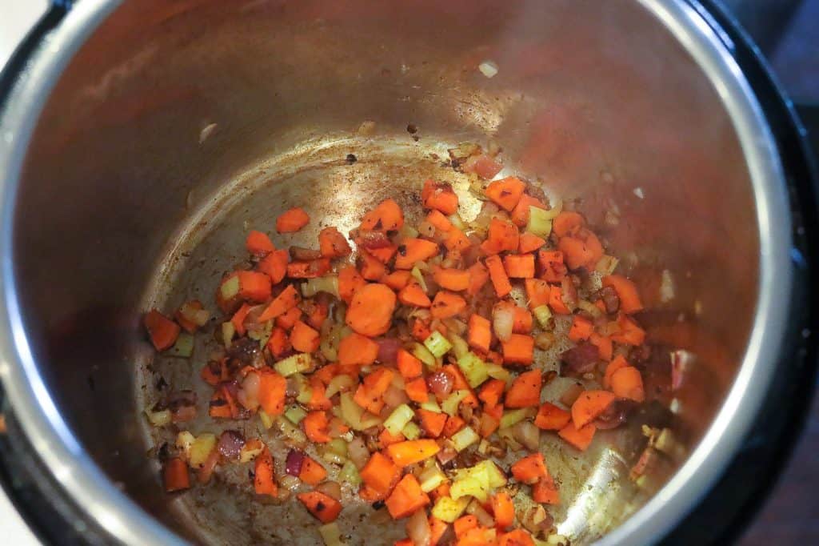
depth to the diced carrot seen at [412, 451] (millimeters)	377
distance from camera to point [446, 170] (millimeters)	443
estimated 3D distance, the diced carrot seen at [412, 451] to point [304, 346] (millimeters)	63
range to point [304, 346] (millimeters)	397
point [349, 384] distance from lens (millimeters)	390
